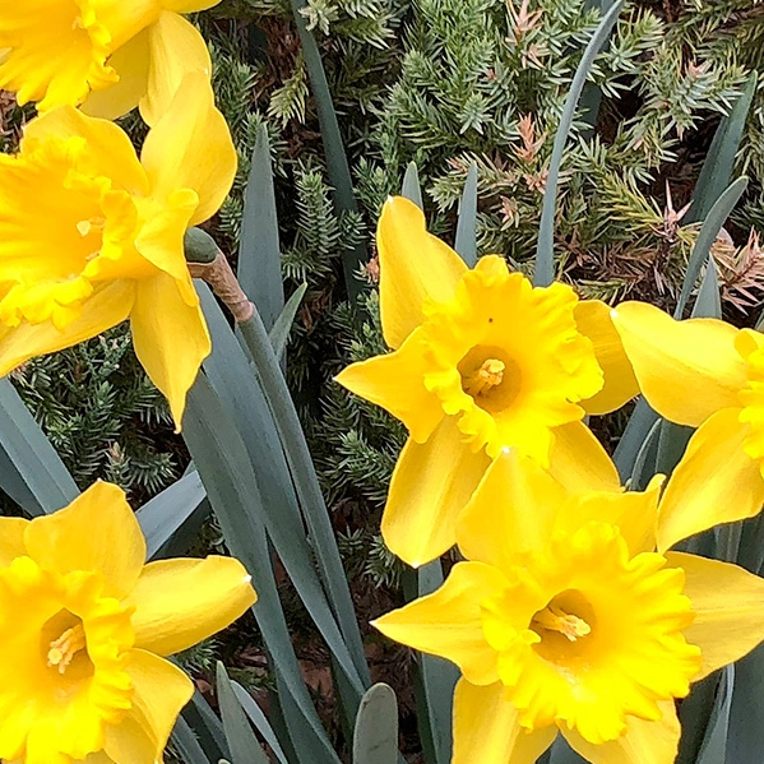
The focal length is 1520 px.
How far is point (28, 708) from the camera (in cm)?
33.9
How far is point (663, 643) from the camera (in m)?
0.330
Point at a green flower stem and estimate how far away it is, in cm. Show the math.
Position in the image: (288, 439)
Opposite edges: (194, 228), (367, 683)
Span in the image = sqrt((367 - 194)**2 + (683 - 228)**2) = 487 px
True span ~ 12.7 cm
Distance from the camera = focal length * true span / span in the image = 1520 * 12.7 / 487 = 39.6 cm
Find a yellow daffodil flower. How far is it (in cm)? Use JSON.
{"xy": [574, 635], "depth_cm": 34.5}
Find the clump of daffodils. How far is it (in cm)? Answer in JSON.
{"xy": [480, 491], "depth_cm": 32.8}
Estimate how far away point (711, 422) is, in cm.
34.2
